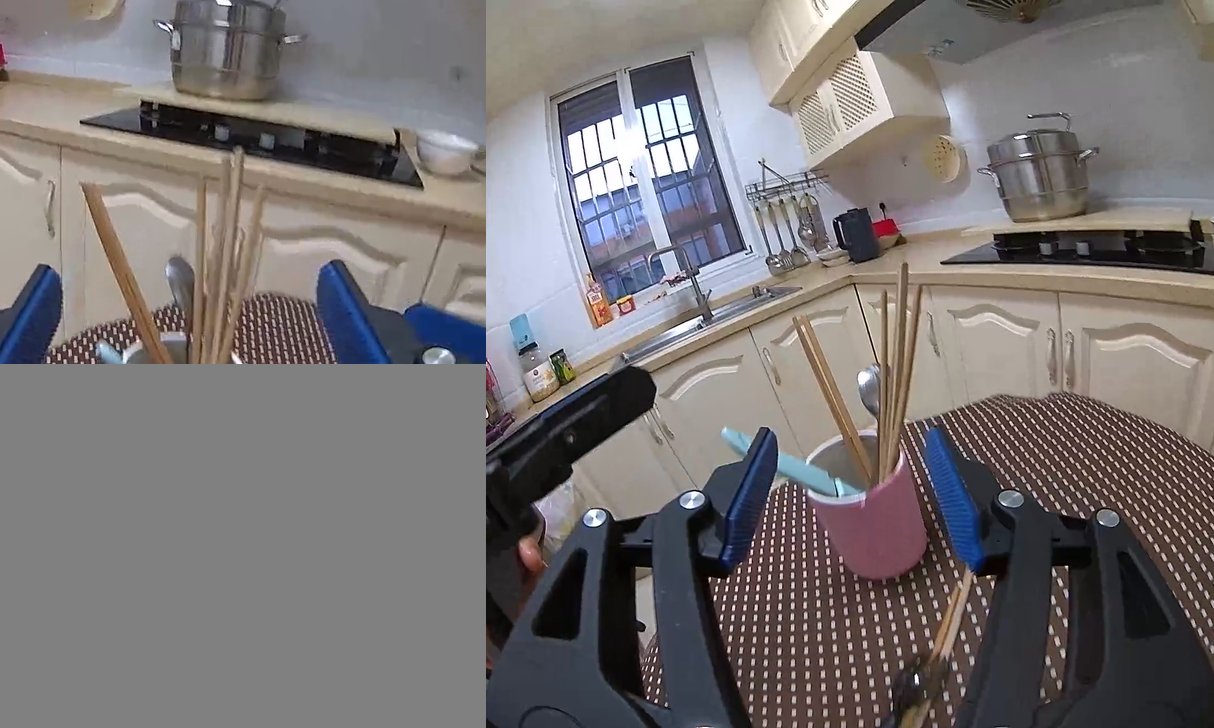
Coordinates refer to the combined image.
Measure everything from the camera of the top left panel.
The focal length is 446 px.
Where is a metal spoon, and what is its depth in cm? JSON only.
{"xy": [182, 280], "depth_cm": 30.1}
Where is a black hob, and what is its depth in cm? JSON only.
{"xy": [256, 143], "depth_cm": 94.4}
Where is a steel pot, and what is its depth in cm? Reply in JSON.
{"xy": [228, 49], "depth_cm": 100.8}
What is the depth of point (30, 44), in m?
1.66
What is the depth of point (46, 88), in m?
1.47
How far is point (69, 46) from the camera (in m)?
1.60
